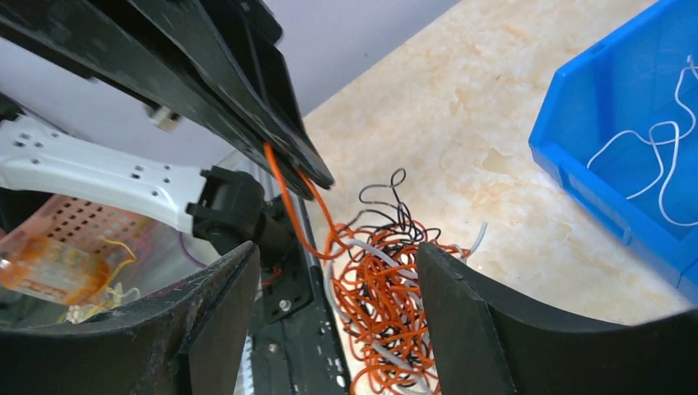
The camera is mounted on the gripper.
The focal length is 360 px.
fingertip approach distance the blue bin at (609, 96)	18 cm
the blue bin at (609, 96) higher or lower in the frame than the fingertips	higher
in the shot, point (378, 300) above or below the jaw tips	below
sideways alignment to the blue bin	23 cm right
